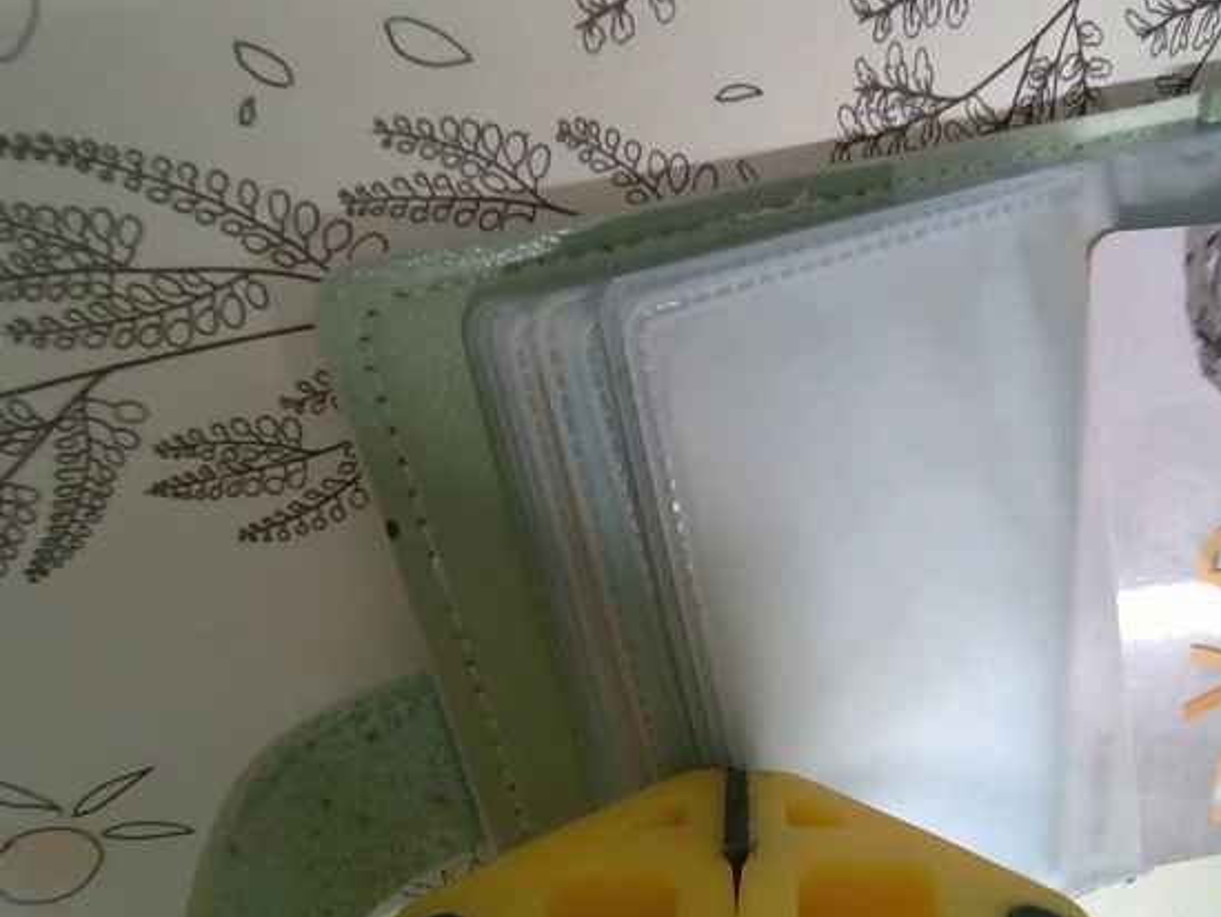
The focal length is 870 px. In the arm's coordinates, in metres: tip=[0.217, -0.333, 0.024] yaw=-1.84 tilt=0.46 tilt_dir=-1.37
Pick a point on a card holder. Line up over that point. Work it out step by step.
Card holder: pixel (425, 520)
Spot straight below the gripper: (698, 767)
Gap right in the picture ≈ -0.028 m
Gap up in the picture ≈ 0.036 m
Picture right, in the arm's axes = (cos(yaw), sin(yaw)) = (cos(-1.84), sin(-1.84)) = (-0.266, -0.964)
Picture up, in the arm's axes = (-sin(yaw), cos(yaw)) = (0.964, -0.266)
Move = gap right × picture right + gap up × picture up = -0.028 × (-0.266, -0.964) + 0.036 × (0.964, -0.266) = (0.042, 0.017) m
Target = tip + move = (0.217, -0.333) + (0.042, 0.017) = (0.259, -0.316) m
Length of the move = √(0.042² + 0.017²) = 0.045 m
Lined up before moving (within 0.02 m)? 0.045 ≥ 0.02, so no
